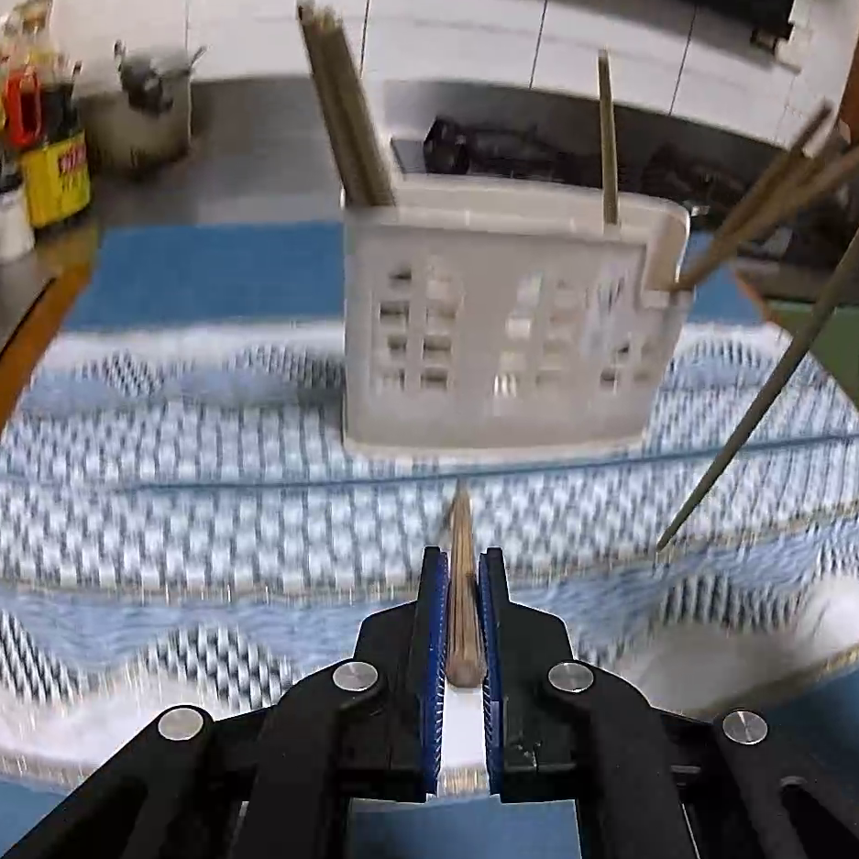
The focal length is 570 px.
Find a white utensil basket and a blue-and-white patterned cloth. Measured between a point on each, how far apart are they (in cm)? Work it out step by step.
White utensil basket: at (505, 344), depth ≈ 28.4 cm
Blue-and-white patterned cloth: at (184, 472), depth ≈ 29.2 cm
Offset across the image ≈ 19.2 cm
Depth offset = 29.2 − 28.4 = 0.8 cm
Distance = √(offset across the image² + depth offset²) = √(19.2² + 0.8²) = 19.2 cm
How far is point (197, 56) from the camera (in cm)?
76.3
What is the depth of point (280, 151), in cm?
83.0
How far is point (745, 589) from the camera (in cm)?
28.6
